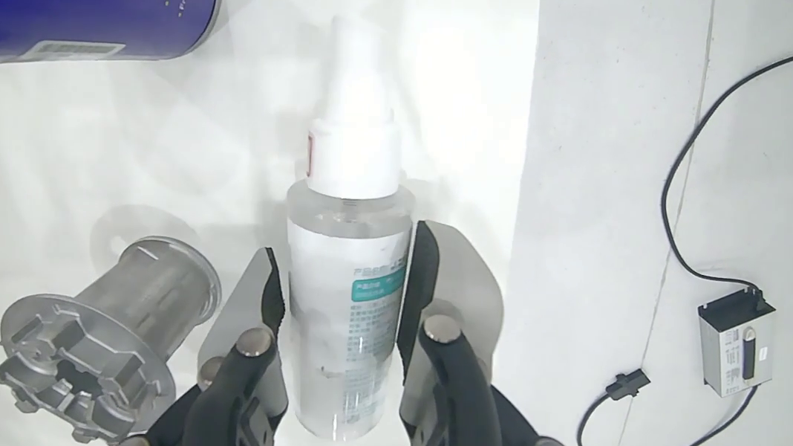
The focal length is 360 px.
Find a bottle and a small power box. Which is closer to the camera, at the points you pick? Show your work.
Bottle: at (350, 211), depth ~ 9.5 cm
Small power box: at (736, 323), depth ~ 69.9 cm
Comparison: 9.5 < 69.9
Closer: bottle
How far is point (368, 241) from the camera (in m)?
0.093
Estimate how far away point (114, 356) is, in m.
0.107
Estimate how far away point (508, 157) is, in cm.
12.4
